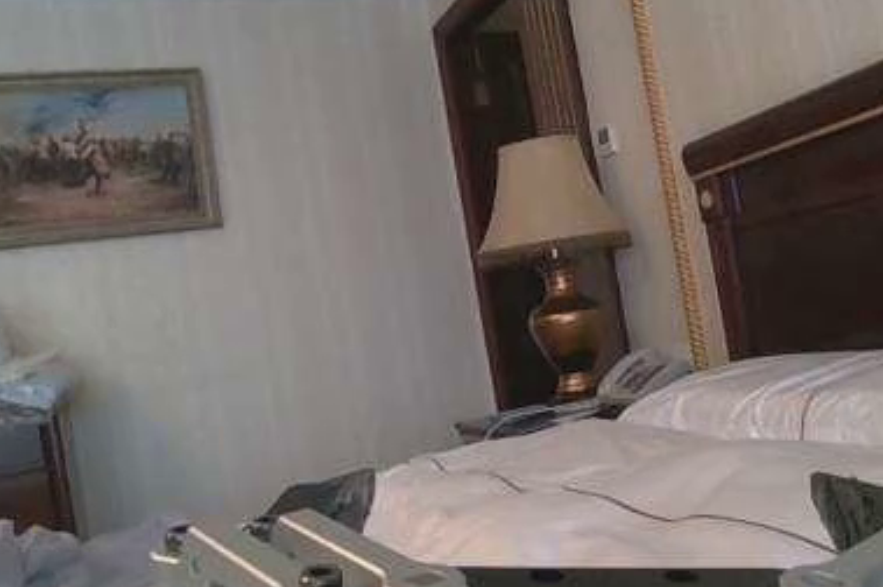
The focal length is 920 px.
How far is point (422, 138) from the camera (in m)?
3.78
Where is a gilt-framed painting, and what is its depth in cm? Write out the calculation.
Position in the image: (80, 154)
Opposite edges: (80, 73), (97, 238)
Apparent size = √((97 − 80)² + (238 − 73)²) = 166 px
Physical size ≈ 60.2 cm
Depth = focal length × physical size / apparent size = 920 × 60.2 / 166 = 333.6 cm
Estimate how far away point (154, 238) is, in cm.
333.0
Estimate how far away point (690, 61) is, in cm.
223.0
